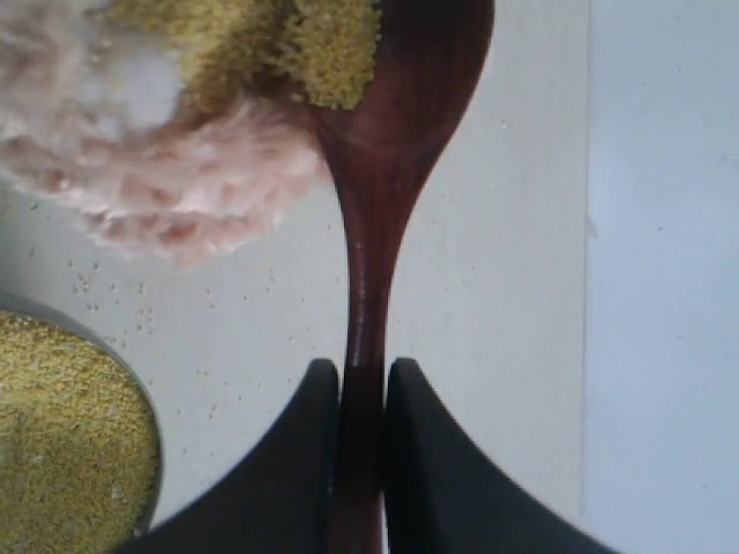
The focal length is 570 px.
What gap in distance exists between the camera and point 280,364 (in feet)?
1.16

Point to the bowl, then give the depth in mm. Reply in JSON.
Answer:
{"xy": [144, 463], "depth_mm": 234}

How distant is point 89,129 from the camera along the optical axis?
0.12m

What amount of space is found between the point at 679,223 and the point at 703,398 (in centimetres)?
17.2

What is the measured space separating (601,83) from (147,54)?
45.6 cm

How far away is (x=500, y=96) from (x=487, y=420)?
278mm

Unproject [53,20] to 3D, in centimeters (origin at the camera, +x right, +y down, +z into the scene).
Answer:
(-5.8, -4.3, 10.6)

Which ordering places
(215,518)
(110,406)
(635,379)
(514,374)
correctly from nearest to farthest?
(215,518) < (110,406) < (514,374) < (635,379)

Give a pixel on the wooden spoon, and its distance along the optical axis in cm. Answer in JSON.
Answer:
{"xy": [387, 151], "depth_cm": 10.1}

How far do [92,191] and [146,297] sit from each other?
0.17 metres

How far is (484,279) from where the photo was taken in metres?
0.46

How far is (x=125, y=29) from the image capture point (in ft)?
0.36

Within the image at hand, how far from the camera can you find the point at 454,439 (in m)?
0.09

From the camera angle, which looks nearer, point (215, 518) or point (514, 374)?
point (215, 518)

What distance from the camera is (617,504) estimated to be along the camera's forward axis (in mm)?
685

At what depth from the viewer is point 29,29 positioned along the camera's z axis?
10.6 cm

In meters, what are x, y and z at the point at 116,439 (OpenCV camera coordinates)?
(-0.101, 0.074, 0.229)

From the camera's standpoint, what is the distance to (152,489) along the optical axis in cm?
23.7

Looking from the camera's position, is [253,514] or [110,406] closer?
[253,514]
